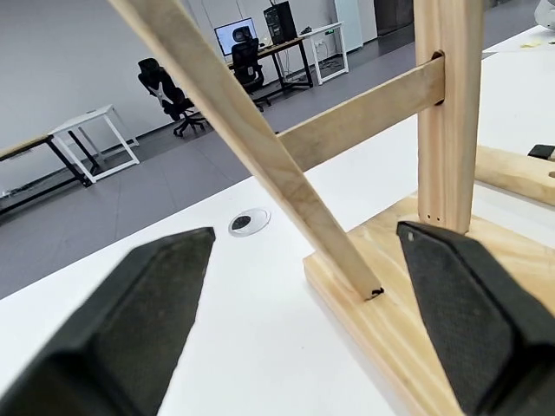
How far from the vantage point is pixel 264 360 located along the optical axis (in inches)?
8.11

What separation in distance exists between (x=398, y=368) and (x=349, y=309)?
0.162ft

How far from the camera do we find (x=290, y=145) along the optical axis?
151 mm

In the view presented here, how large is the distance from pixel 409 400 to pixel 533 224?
0.20 metres

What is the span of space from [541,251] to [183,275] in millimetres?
249

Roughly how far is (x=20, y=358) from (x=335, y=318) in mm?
340

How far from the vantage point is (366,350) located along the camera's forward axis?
184mm

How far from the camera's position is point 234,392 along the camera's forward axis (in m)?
0.19

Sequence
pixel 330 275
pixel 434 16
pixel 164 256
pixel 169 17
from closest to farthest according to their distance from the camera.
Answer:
1. pixel 164 256
2. pixel 169 17
3. pixel 434 16
4. pixel 330 275

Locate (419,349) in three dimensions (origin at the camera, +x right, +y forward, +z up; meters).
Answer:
(0.081, 0.168, -0.082)

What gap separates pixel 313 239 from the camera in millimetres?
164

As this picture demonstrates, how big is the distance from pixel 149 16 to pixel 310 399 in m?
0.22

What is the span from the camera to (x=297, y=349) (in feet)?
0.67

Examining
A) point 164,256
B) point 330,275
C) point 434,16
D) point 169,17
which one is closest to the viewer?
point 164,256

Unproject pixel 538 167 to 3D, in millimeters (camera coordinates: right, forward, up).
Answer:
(247, 259, 54)

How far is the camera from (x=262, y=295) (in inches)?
10.19

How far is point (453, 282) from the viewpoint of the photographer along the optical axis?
0.215ft

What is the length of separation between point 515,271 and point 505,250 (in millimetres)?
22

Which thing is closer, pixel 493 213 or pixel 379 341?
pixel 379 341

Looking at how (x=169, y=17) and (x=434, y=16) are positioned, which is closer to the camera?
(x=169, y=17)

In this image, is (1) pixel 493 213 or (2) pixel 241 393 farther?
(1) pixel 493 213

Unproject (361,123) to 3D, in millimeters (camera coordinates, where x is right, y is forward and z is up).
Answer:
(44, 165, 62)

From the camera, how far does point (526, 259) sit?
193mm
